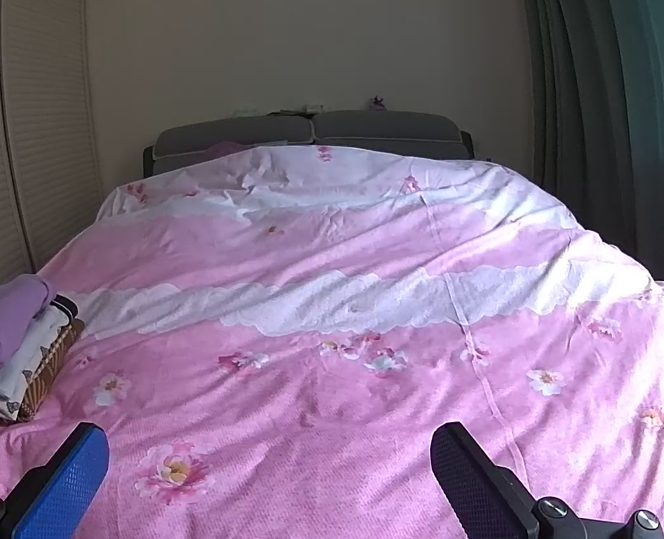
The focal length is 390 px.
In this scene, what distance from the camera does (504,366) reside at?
51.8cm

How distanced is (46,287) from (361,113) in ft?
6.695

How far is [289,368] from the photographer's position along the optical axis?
0.508 meters

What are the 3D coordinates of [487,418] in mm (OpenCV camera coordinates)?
(193, 171, 421)

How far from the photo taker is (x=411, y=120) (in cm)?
219.5

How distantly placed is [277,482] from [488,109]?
2.690 meters

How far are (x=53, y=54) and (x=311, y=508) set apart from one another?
94.24 inches

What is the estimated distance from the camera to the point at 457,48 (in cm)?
223.1

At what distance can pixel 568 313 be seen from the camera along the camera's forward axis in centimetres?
59.3

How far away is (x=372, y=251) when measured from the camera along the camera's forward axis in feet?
2.513

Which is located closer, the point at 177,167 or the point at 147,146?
the point at 177,167

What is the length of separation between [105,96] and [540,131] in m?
2.866

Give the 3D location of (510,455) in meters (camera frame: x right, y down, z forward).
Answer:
(0.200, 0.189, 0.354)

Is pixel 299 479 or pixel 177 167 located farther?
pixel 177 167

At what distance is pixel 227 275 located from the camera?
0.713 meters

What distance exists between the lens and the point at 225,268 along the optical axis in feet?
2.406

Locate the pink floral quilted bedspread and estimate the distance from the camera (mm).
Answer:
[337,390], 471 mm

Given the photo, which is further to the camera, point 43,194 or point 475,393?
point 43,194
